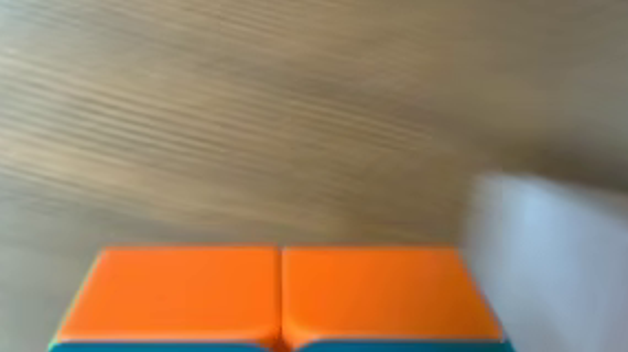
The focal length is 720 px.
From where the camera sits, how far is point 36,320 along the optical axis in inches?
8.76

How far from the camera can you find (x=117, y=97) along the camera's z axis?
0.214m

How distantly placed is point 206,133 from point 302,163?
3.1cm

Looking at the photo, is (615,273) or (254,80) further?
(615,273)

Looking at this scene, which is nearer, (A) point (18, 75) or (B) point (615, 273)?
(A) point (18, 75)

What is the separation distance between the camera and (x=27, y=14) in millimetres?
206

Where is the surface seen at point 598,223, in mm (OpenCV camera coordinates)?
(94, 16, 239)

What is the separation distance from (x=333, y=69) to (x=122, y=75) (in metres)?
0.064

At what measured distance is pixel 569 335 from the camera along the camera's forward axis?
0.245 meters

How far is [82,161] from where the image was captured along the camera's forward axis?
0.707 feet

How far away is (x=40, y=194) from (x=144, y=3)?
0.216 ft

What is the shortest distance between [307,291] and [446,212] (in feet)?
0.477

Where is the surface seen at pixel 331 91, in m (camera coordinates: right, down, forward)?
(0.005, -0.026, 0.221)

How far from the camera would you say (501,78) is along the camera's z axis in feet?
0.743

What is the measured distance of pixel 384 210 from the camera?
0.752 feet

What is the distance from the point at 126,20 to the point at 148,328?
0.478 ft

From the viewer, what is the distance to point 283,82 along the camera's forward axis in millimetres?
219

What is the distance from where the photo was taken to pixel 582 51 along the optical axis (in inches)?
8.98

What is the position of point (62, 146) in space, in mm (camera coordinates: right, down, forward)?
(-76, -9, 214)

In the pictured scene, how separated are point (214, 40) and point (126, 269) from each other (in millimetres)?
129
